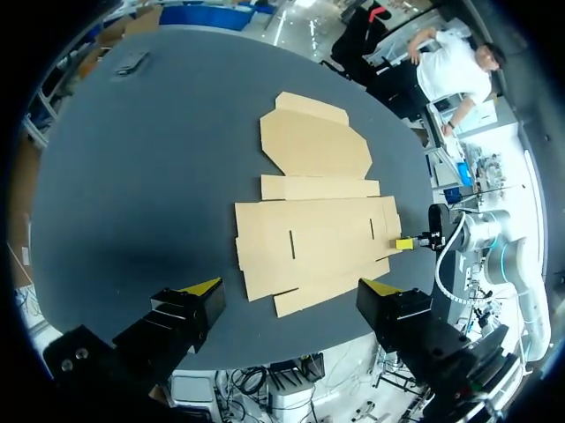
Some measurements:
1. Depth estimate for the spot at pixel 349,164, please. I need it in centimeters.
37.0 cm.
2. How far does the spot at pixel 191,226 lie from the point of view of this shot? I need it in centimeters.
22.1 cm.
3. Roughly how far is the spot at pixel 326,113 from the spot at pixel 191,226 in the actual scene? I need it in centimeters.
35.4 cm.
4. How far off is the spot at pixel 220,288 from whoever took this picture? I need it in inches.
3.7 in.
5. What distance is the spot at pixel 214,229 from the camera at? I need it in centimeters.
23.6 cm.
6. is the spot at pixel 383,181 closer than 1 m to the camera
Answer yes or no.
Yes.
